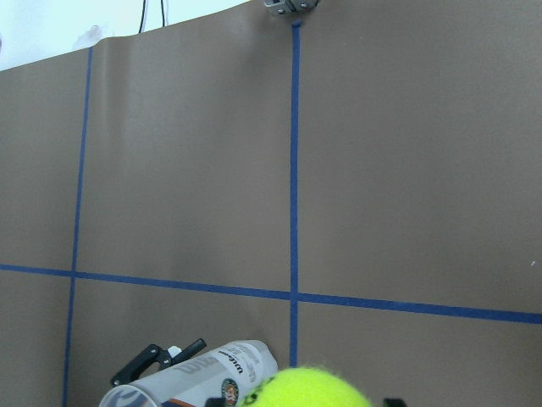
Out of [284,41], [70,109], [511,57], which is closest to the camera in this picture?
[511,57]

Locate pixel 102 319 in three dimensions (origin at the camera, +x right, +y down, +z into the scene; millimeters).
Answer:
(-278, 192, 641)

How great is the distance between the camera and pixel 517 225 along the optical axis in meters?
0.39

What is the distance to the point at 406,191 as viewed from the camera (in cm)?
44.3

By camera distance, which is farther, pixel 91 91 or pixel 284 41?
pixel 91 91

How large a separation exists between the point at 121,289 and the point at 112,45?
0.42 m

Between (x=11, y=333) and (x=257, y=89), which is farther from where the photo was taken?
(x=11, y=333)

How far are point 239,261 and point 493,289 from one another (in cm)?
30.2

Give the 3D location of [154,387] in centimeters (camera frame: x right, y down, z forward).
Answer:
(-9.7, 15.4, 32.6)

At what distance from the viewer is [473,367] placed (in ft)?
1.31

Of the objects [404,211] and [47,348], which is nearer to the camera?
[404,211]

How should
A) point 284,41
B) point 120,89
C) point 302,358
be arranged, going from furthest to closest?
point 120,89 > point 284,41 > point 302,358

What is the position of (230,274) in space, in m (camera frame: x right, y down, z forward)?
(-0.056, 0.099, 0.538)

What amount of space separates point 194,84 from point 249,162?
16.3cm

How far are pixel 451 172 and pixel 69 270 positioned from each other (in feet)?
2.07

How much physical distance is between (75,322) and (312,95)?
0.54m

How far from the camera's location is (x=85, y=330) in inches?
25.81

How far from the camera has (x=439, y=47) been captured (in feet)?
1.45

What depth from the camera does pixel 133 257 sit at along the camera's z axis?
0.62 meters

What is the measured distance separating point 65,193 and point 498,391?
711 mm

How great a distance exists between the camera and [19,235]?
762mm

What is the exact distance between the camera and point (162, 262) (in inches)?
23.40

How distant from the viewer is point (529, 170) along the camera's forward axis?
15.41 inches
